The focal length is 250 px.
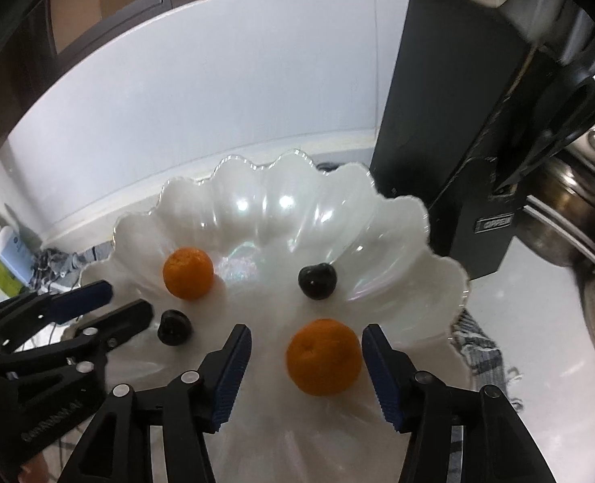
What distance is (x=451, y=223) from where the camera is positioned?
0.475 feet

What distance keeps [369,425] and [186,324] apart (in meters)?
0.149

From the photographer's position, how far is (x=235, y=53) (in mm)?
191

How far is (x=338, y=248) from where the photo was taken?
0.665 ft

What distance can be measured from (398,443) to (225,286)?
0.601 ft

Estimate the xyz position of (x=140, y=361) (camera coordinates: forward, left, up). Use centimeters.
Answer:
(15.5, 12.8, -9.3)

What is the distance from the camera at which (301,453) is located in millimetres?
107

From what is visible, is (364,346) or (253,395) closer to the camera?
(364,346)

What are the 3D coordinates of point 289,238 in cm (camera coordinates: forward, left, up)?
(22.6, 0.7, 0.3)

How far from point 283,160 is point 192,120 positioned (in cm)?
11.9

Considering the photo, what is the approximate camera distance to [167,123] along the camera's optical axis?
23.0 cm

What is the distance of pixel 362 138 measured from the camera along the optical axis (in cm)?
27.8

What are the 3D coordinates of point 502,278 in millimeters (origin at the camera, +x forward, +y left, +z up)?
(181, -200, -31)

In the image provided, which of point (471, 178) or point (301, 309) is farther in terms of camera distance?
point (301, 309)

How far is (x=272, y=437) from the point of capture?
11.9 cm

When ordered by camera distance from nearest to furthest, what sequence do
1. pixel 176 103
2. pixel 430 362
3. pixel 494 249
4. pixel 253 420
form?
pixel 430 362
pixel 253 420
pixel 494 249
pixel 176 103

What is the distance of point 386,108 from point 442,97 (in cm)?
8.8

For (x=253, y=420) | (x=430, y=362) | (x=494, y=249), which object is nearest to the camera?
(x=430, y=362)

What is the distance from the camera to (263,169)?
229mm

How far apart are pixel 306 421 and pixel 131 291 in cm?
18.2

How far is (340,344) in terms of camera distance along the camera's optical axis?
124 mm

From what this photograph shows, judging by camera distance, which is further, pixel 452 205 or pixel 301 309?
pixel 301 309

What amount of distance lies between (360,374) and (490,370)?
108 mm
